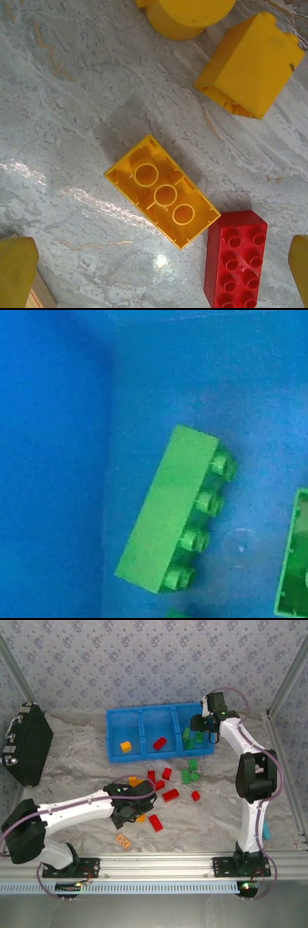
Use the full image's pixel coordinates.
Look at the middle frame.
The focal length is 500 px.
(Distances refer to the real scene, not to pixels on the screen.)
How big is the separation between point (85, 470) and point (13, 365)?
58 mm

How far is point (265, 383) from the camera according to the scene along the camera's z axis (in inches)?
8.83

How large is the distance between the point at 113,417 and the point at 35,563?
8.8 centimetres

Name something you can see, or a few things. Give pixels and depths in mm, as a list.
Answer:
- others [181, 510]: 193 mm

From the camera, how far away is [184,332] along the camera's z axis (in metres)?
0.24

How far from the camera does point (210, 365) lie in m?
0.23

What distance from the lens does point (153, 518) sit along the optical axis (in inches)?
7.69

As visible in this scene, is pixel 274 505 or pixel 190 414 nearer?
pixel 274 505

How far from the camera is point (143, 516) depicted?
0.20 metres

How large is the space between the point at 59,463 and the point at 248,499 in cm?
8.1

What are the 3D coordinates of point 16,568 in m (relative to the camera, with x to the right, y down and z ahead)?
(-0.045, 0.034, 0.172)

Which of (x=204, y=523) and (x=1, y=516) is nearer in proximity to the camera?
(x=1, y=516)

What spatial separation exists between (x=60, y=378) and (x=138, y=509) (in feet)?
0.22

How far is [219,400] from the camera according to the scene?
230mm

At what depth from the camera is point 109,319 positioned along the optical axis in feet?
0.80

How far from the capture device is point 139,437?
0.784 feet

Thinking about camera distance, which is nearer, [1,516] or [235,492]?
[1,516]

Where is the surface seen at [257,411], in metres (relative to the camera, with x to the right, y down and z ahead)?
(0.047, -0.024, 0.223)
